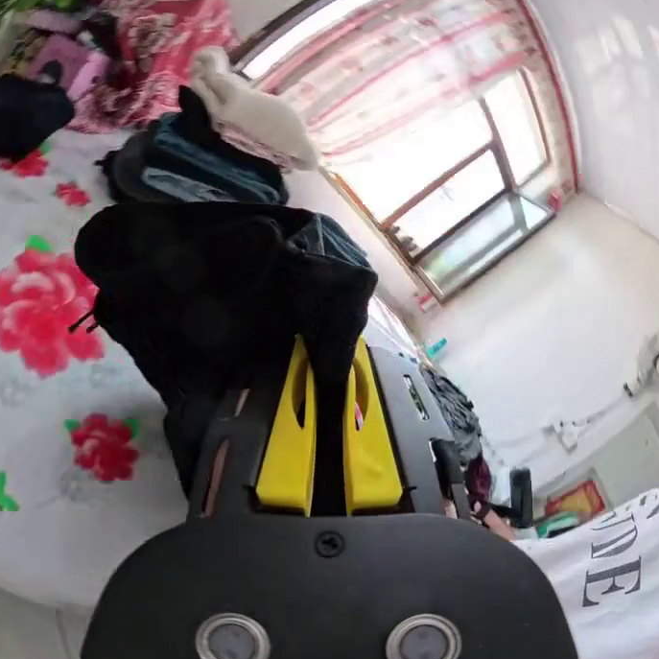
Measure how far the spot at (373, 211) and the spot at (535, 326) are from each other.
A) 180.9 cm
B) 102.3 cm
A
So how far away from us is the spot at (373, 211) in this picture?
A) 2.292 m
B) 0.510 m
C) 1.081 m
A
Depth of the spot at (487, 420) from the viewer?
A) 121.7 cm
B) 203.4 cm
B
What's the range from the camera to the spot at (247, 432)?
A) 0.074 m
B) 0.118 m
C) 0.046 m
A
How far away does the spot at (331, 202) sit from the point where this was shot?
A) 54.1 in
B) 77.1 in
B
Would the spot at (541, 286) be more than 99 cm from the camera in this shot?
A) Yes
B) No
A
